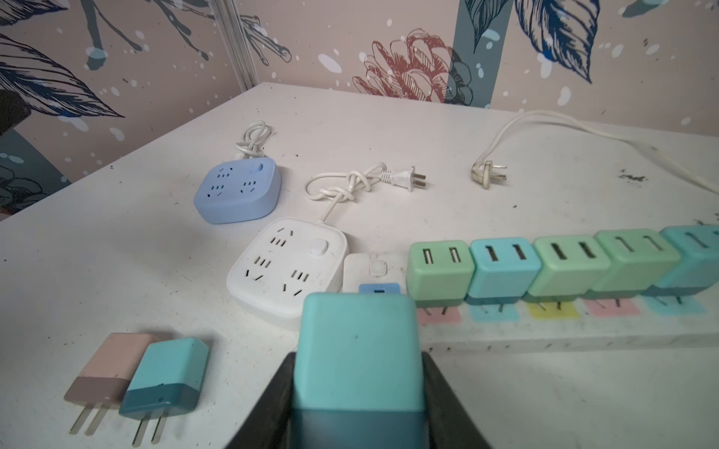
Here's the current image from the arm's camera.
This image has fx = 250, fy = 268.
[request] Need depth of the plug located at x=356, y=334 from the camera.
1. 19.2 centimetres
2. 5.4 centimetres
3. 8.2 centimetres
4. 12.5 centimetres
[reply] 3.
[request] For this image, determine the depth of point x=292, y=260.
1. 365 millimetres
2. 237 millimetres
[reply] 2.
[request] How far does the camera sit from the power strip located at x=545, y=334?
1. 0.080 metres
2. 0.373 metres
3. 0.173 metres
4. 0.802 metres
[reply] 3.
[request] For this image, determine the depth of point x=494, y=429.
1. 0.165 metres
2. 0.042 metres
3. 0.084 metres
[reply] 1.
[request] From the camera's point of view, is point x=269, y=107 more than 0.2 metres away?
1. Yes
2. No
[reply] 1.
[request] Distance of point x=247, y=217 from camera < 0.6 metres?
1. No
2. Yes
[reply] 2.
